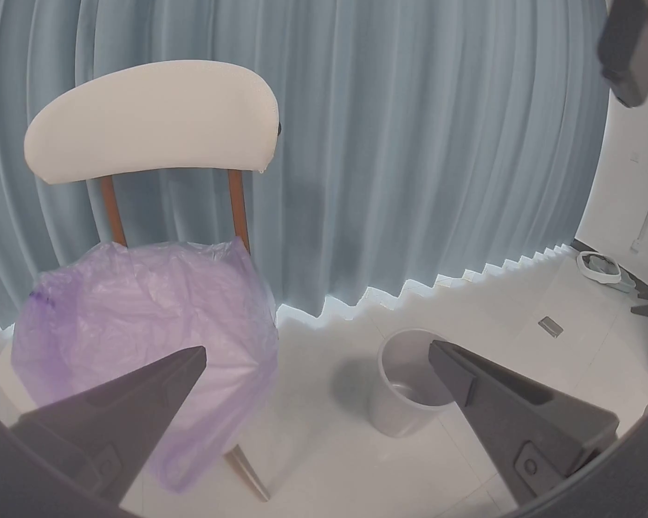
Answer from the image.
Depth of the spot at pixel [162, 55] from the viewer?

37.2 cm

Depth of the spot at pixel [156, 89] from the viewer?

26.1 cm

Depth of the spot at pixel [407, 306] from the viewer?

102.4 cm

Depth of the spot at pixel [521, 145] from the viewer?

83.2 cm

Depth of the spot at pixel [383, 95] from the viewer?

53.8 cm

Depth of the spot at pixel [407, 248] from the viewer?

90.1 cm

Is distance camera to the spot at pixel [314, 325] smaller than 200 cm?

Yes

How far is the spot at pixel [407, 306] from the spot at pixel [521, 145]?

90.7 cm

